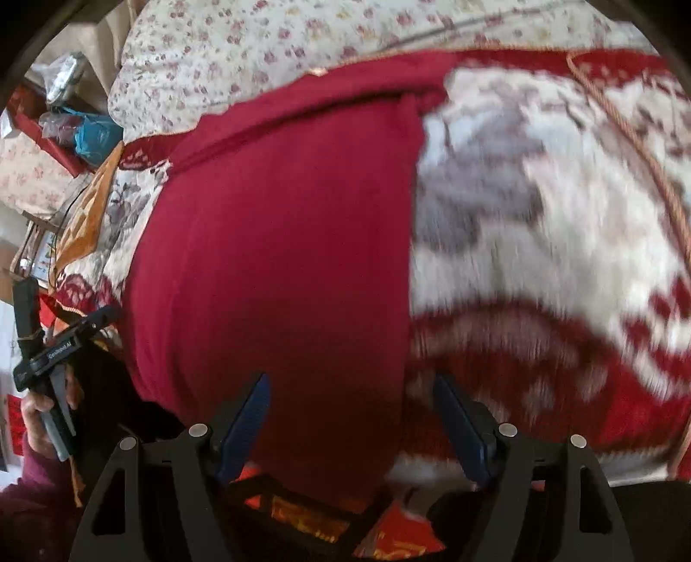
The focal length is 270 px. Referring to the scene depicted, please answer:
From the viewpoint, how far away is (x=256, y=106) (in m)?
0.252

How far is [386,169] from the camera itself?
149 mm

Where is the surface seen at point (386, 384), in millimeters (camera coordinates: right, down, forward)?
(18, 37, 122)

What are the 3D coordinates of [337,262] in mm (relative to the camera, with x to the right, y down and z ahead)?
(-5, -24, 143)

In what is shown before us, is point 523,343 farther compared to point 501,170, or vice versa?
point 501,170

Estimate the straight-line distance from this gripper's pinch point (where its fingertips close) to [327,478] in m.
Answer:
0.065

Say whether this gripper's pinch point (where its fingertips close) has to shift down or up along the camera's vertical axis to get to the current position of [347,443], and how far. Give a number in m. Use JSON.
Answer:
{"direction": "down", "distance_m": 0.035}

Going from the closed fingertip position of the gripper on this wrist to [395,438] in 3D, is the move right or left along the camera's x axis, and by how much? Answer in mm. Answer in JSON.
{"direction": "right", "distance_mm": 22}

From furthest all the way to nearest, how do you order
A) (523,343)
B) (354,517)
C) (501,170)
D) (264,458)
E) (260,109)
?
(354,517)
(260,109)
(264,458)
(501,170)
(523,343)

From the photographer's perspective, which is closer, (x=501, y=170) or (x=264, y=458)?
(x=501, y=170)

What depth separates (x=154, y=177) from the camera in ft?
1.553

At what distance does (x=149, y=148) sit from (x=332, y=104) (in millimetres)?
638

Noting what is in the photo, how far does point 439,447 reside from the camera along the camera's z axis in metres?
0.111

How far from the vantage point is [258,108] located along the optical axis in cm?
24.3

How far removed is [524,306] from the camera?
10.2 centimetres

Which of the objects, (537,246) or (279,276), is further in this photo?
(279,276)

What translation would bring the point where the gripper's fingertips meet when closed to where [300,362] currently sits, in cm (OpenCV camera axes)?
(-2.6, -0.7, 0.8)

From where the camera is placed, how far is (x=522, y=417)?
95mm

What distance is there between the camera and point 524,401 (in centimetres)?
9.6

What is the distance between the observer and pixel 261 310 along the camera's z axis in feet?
0.504

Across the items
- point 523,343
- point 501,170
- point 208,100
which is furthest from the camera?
point 208,100

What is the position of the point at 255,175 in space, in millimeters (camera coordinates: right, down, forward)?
(-79, -112, 198)

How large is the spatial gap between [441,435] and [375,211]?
4.84 inches

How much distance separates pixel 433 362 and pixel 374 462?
6.1 centimetres

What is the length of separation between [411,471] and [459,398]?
0.062m

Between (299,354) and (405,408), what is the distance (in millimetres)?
61

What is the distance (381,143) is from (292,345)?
14.3 cm
